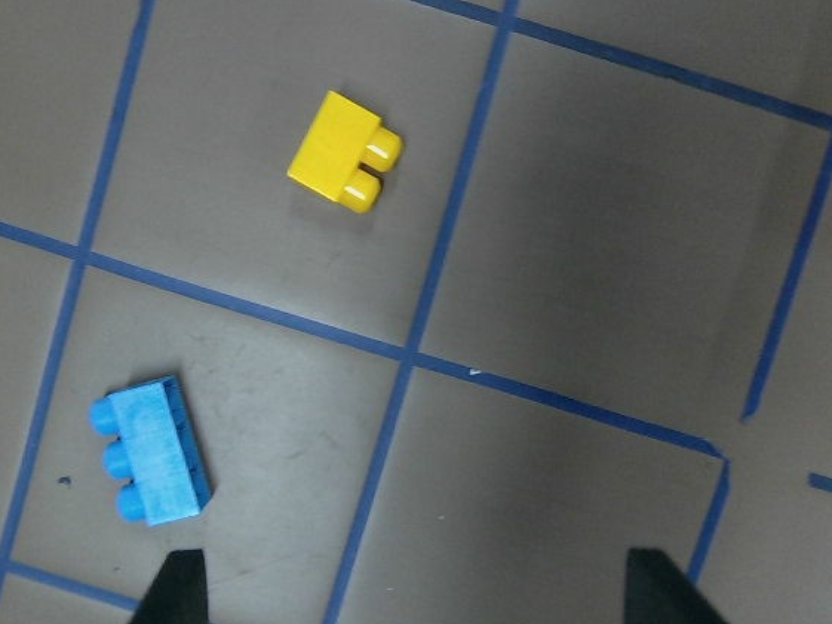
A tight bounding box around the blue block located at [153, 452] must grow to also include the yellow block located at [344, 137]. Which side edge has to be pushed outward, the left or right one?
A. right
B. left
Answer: A
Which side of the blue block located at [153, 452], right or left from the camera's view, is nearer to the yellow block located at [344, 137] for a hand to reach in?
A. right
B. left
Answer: A
